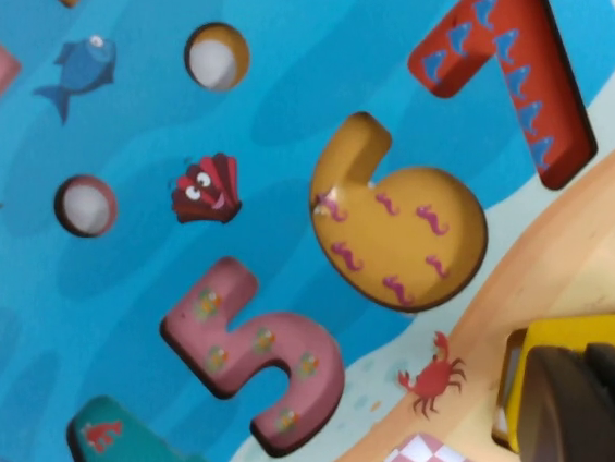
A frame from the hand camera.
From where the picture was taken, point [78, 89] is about 12.6 centimeters away.
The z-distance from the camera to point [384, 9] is 12.0 centimeters.
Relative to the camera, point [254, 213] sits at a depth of 12.8 centimeters.
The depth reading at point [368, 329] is 13.0 centimeters.
